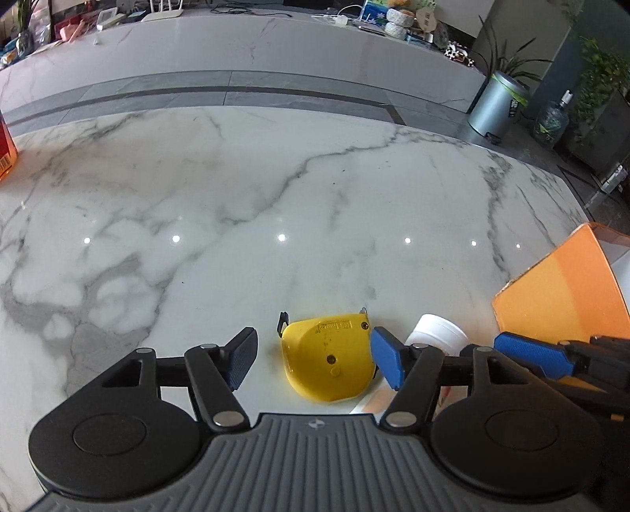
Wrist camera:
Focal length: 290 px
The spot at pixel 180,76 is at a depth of 103.1 cm.
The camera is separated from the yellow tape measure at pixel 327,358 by 13.7 cm.
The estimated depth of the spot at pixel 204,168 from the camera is 22.9 cm.
